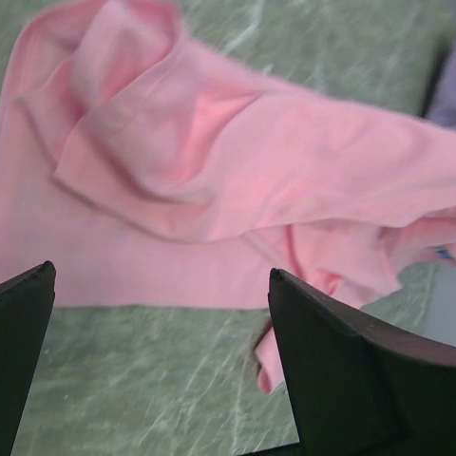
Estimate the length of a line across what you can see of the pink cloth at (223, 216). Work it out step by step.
Actual size ≈ 23.4 cm
Edges: (222, 308), (225, 58)
Apparent size = √((225 − 222)² + (308 − 58)²) = 250 px
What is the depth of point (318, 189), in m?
0.339
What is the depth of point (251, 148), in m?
0.316
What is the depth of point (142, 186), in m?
0.289
